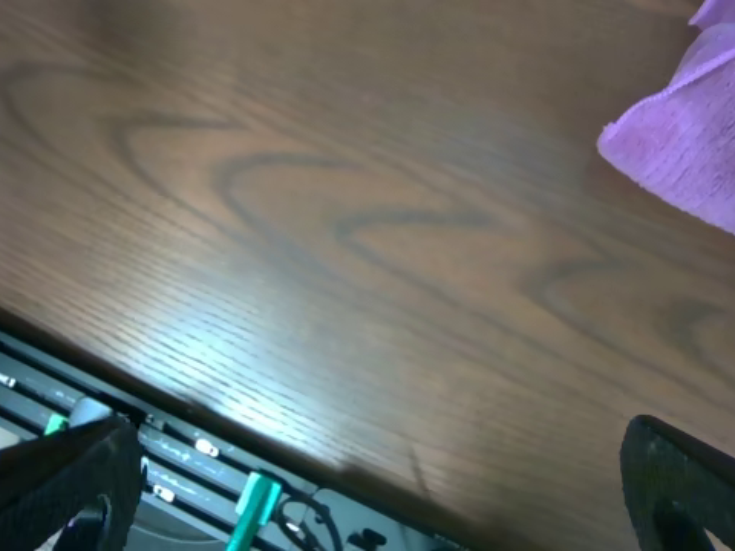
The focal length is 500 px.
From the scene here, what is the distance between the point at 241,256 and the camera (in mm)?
360

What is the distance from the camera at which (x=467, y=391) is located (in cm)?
33.3

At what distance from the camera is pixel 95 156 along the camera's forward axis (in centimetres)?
38.1

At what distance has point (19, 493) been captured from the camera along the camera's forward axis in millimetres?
65

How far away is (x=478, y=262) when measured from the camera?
34.0cm

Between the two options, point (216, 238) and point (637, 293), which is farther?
point (216, 238)

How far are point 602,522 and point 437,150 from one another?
26.9cm

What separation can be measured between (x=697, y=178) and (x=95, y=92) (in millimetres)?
430

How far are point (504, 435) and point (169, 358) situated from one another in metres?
0.240

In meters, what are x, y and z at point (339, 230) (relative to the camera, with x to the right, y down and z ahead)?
(-0.020, -0.032, 0.353)

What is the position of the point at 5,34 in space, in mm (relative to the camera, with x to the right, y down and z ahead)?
(-292, -195, 400)

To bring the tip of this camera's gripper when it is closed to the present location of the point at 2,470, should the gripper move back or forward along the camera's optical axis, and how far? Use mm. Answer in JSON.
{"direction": "back", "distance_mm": 26}

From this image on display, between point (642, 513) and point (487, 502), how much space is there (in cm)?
26.3

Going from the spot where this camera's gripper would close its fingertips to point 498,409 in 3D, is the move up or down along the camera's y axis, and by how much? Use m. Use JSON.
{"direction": "down", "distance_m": 0.055}

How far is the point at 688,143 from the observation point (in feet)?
0.956

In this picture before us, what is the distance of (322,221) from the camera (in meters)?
0.355

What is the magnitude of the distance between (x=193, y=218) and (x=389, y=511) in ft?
0.800

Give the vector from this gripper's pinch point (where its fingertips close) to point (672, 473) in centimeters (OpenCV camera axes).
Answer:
(4.8, -0.3, -1.7)

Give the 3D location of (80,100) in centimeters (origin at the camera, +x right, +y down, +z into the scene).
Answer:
(-22.4, -13.7, 38.7)

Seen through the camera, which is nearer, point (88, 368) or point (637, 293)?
point (637, 293)

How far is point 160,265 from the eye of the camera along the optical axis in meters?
0.366

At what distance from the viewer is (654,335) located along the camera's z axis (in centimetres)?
32.2

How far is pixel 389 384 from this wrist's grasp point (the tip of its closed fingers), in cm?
24.8

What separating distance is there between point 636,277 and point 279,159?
0.260m
